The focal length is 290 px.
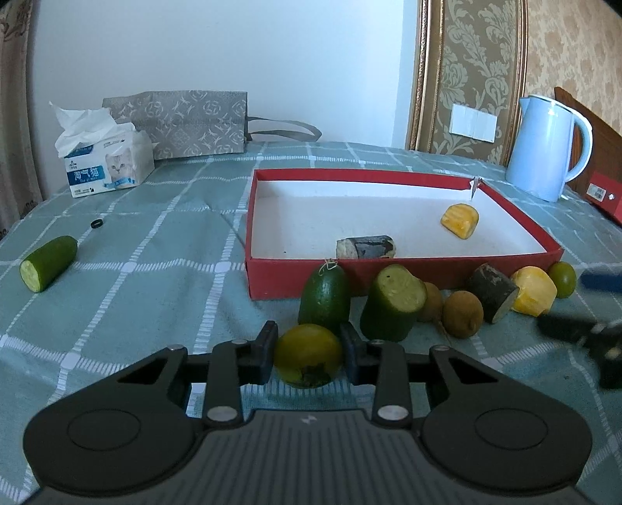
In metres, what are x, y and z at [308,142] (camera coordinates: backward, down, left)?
(-0.616, -0.261, -0.001)

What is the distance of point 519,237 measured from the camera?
0.954 ft

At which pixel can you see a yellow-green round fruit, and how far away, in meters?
(307, 354), 0.125 meters

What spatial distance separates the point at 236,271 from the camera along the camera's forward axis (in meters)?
0.224

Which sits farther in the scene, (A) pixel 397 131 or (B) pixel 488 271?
(A) pixel 397 131

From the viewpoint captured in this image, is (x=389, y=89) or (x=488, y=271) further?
(x=389, y=89)

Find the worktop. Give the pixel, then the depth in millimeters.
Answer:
(136,272), 214 millimeters

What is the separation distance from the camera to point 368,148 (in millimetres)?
606

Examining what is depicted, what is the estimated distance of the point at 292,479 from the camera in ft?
0.135

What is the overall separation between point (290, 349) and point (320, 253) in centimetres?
13.2

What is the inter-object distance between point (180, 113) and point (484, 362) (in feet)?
1.832

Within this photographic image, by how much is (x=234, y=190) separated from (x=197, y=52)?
57.9 centimetres

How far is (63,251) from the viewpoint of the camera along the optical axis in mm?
200

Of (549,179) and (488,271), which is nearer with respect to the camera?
(488,271)

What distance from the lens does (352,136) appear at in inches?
31.25

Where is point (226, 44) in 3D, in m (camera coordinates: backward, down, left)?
(-0.610, -0.581, 0.224)

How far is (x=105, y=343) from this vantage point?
15.0cm

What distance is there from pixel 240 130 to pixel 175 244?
322 millimetres

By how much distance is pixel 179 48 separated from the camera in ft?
1.943
